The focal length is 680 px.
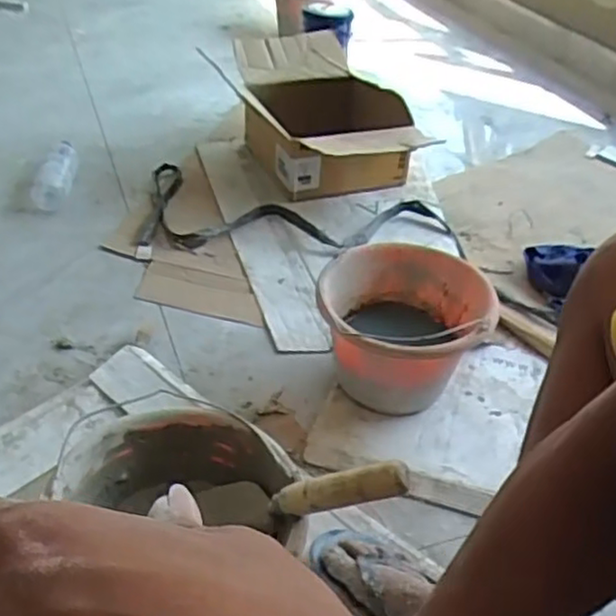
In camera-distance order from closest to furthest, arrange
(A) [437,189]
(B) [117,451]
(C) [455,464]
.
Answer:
(B) [117,451] < (C) [455,464] < (A) [437,189]

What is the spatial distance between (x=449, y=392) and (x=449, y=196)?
2.011 ft

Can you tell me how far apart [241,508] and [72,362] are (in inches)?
17.98

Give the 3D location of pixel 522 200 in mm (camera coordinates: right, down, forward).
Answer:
(468, -231, 1504)

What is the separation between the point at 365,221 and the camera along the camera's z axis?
54.06 inches

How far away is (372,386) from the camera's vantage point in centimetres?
90.0

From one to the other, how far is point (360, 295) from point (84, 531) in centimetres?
88.3

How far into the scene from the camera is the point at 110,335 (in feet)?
3.477

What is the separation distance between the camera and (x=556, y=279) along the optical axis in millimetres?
1205

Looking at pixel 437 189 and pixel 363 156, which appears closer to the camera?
pixel 363 156

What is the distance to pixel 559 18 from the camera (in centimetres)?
235.7

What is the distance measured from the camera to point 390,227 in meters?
1.337

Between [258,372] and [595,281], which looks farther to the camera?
[258,372]

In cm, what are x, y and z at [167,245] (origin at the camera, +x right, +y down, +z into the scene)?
(-25.7, -11.2, 125.8)

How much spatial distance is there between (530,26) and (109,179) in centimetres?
186.5

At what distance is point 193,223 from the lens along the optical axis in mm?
1309

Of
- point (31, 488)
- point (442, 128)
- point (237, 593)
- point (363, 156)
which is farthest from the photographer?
point (442, 128)

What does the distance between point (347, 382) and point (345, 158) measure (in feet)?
1.803

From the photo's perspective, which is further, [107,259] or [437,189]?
[437,189]

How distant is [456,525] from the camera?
79.6 cm

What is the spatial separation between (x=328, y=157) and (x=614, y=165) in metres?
0.809

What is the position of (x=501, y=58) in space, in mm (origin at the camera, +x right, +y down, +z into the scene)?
(660, -847, 2409)

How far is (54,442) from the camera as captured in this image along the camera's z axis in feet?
2.792
